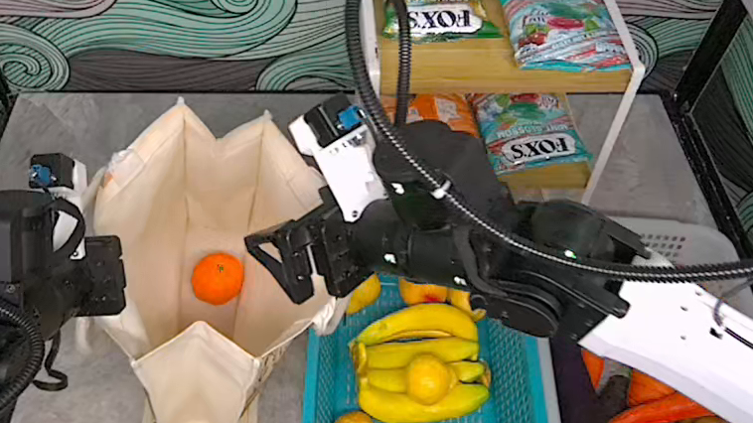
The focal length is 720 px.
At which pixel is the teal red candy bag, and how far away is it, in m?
(562, 24), 0.790 m
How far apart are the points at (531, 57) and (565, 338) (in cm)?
39.2
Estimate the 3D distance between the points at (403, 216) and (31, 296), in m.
0.29
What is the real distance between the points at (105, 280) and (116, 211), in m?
0.16
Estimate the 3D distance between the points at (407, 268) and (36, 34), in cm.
88.3
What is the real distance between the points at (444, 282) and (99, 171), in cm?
41.5
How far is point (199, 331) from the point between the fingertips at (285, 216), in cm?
13.2
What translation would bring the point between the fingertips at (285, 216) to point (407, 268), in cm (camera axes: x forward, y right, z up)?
-12.4, 9.3, -2.7
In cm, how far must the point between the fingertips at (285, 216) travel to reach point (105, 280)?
16.8
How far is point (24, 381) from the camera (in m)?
0.47
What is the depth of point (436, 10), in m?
0.81
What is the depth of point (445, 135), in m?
0.47
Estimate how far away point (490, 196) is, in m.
0.47
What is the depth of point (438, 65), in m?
0.80
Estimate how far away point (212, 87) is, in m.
1.25
